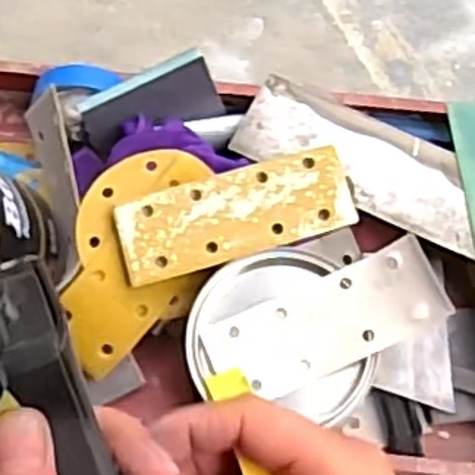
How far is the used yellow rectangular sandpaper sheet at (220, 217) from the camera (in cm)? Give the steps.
Edge pixels: (120, 249), (348, 180)
Physical span ~ 20.1 cm
Span in pixels = sqrt((348 - 120)**2 + (249 - 180)**2) = 238 px
Focal length ~ 830 px
Depth = focal length * physical span / span in pixels = 830 * 20.1 / 238 = 70.1 cm
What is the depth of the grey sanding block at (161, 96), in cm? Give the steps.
Edge pixels: (81, 136), (213, 81)
Physical span ~ 13.1 cm
Span in pixels = sqrt((213 - 81)**2 + (136 - 81)**2) = 143 px
Depth = focal length * physical span / span in pixels = 830 * 13.1 / 143 = 76.0 cm
